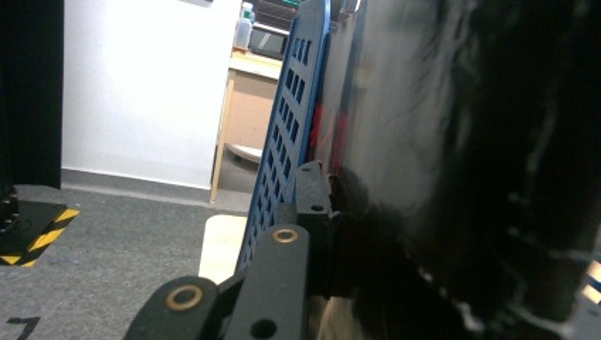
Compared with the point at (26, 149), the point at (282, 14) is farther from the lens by 625 mm.
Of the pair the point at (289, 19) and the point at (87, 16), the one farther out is the point at (289, 19).
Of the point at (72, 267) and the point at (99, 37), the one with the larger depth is the point at (99, 37).
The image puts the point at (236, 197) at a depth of 1679 mm.
